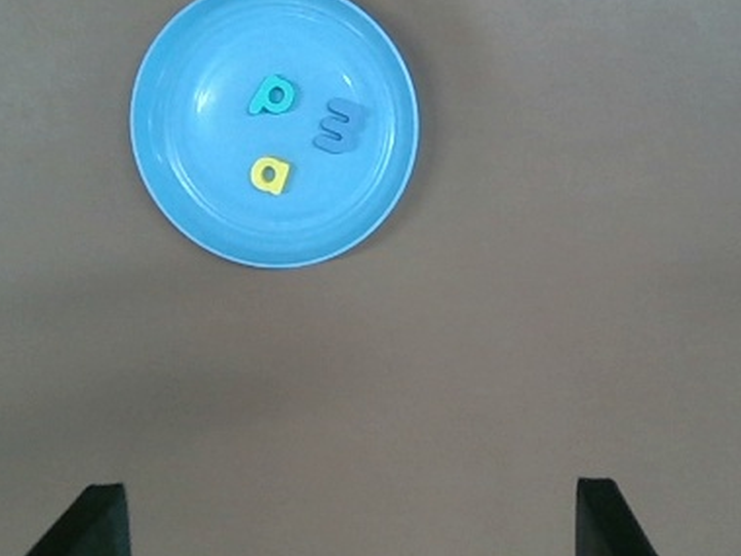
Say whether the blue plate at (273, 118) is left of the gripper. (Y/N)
Y
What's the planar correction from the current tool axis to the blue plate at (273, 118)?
0.083 m left / 0.094 m up
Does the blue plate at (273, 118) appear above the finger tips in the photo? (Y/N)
Y
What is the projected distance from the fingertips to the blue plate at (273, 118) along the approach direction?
0.384 m
